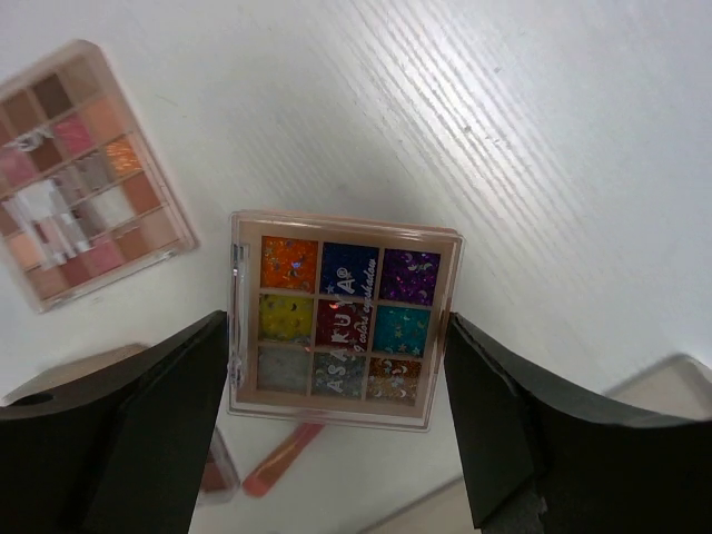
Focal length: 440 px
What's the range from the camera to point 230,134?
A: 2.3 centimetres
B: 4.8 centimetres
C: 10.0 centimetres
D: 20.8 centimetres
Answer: D
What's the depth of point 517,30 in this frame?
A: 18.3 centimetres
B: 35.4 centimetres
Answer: A
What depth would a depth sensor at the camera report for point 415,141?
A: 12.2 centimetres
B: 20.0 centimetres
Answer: B
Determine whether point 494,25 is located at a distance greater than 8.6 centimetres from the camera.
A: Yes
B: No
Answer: A
